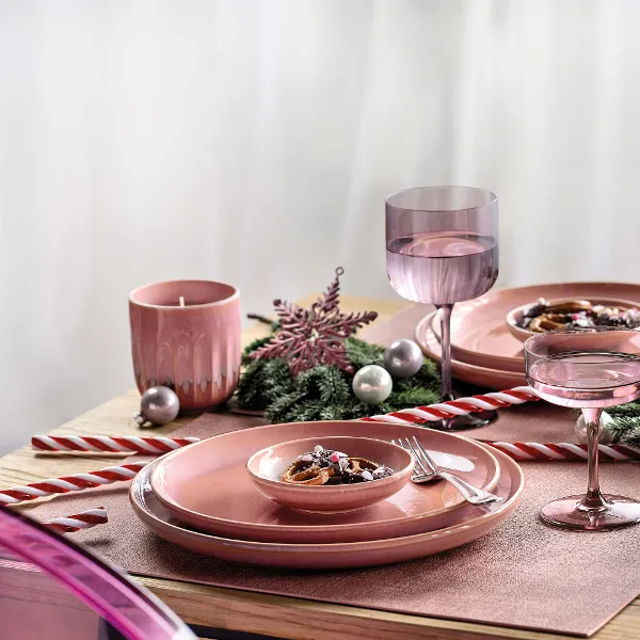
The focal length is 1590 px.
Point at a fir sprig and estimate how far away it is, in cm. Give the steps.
Pixel: (325, 387)
Edge pixels: (236, 392), (438, 385)
Span in pixels = √((438 - 236)² + (392 - 385)²) = 202 px
Actual span ≈ 17.7 cm
Depth = focal length × actual span / span in pixels = 1590 × 17.7 / 202 = 139.3 cm
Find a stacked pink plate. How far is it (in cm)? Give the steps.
Pixel: (316, 540)
Edge pixels: (133, 505), (517, 501)
Span in pixels = √((517 - 133)² + (505 - 501)²) = 384 px
Actual span ≈ 26.5 cm
Depth = focal length × actual span / span in pixels = 1590 × 26.5 / 384 = 109.7 cm
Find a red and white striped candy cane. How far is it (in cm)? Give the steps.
Pixel: (459, 408)
Edge pixels: (361, 418), (536, 393)
Span in pixels = √((536 - 361)² + (418 - 393)²) = 177 px
Actual span ≈ 14.6 cm
Depth = focal length × actual span / span in pixels = 1590 × 14.6 / 177 = 131.2 cm
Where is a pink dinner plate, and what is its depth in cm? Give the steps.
Pixel: (334, 552)
Edge pixels: (158, 536), (510, 513)
Span in pixels = √((510 - 158)² + (536 - 513)²) = 353 px
Actual span ≈ 23.2 cm
Depth = focal length × actual span / span in pixels = 1590 × 23.2 / 353 = 104.5 cm
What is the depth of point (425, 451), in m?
1.173
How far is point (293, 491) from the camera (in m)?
1.073
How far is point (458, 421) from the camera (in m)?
1.329
